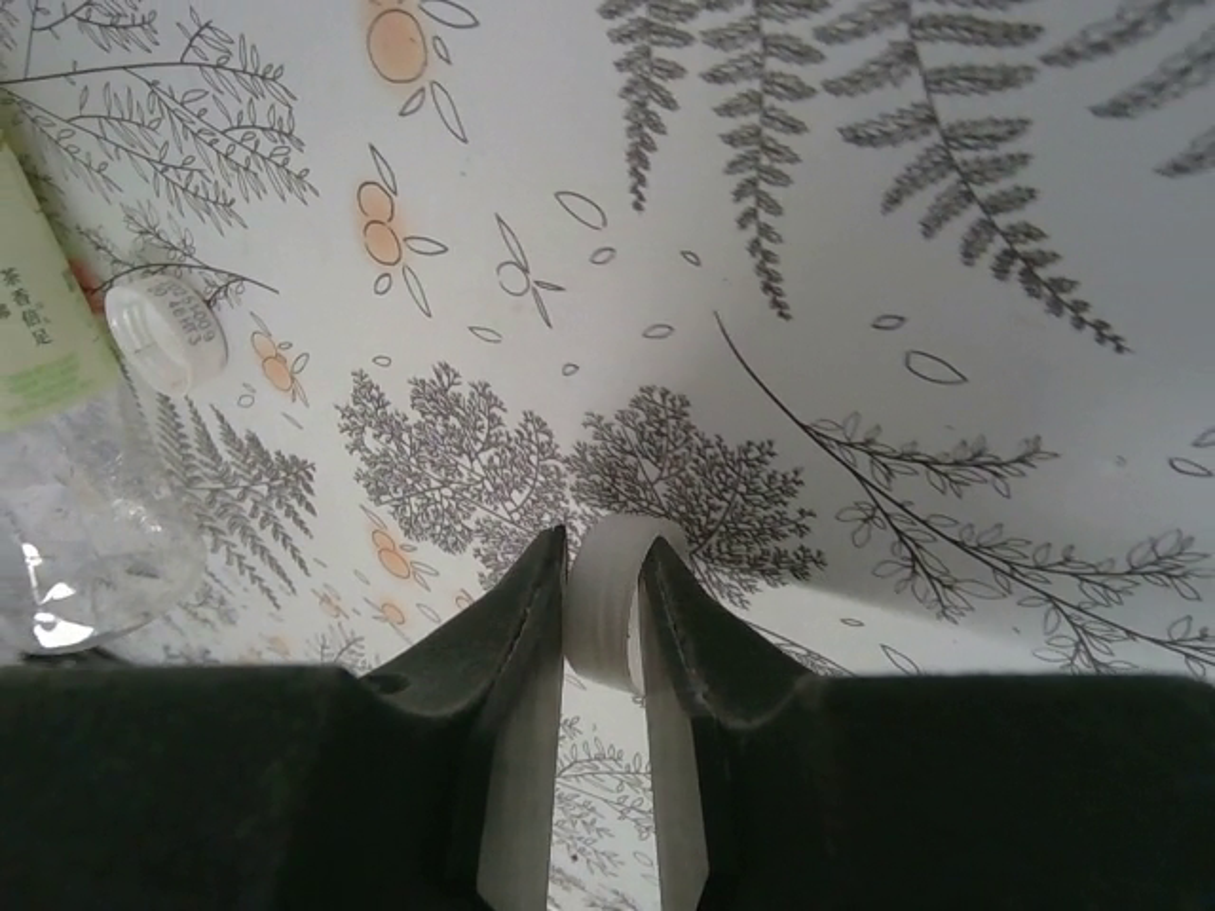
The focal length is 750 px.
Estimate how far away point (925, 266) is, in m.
0.100
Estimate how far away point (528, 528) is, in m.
0.171
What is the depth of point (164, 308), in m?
0.181
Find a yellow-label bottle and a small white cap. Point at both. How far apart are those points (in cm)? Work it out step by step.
Yellow-label bottle: pixel (57, 355), depth ≈ 19.5 cm
Small white cap: pixel (166, 331), depth ≈ 18.1 cm
Offset in the image plane ≈ 3.8 cm
Depth offset = 19.5 - 18.1 = 1.4 cm
Total distance = sqrt(offset in the image plane^2 + depth offset^2) = sqrt(3.8^2 + 1.4^2) = 4.0 cm
